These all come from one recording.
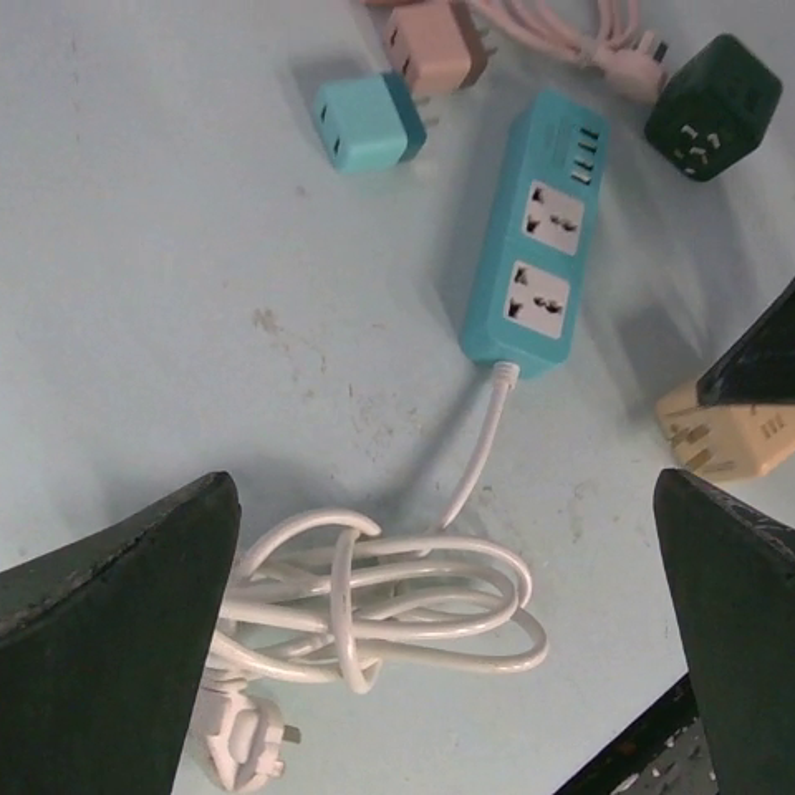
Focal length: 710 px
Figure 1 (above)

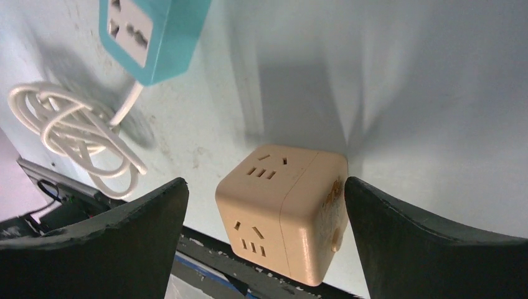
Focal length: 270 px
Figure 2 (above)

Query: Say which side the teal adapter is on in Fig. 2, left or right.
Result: Left.
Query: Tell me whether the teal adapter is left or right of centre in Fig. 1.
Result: Right.
